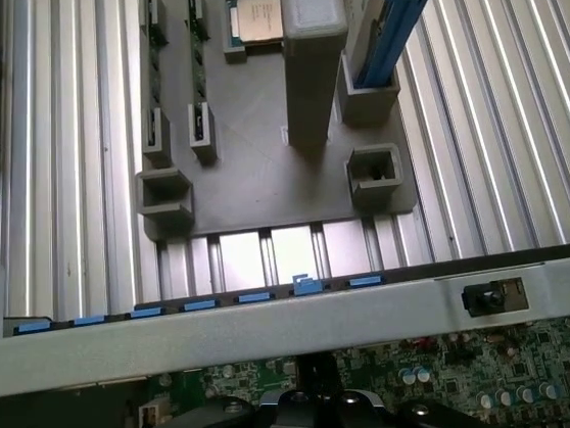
Input: Is point (x=101, y=410) at a shallower depth than point (x=310, y=200)? True or false?
Output: true
Input: Is point (x=76, y=66) at a shallower depth than point (x=257, y=366)? True or false?
Output: false
Input: What distance separates point (x=101, y=410) from point (x=275, y=150) in cm?
Output: 20.9 cm
Input: I want to know how far point (x=159, y=94) is from the camera. Report lengths in cm.
Output: 32.8 cm
Input: Can you tell how far point (x=275, y=150) is from the camera in cm?
Output: 32.0 cm
Input: How far would I have to move to get from point (x=310, y=200) to point (x=76, y=66) in a straight line in cm?
Output: 23.9 cm
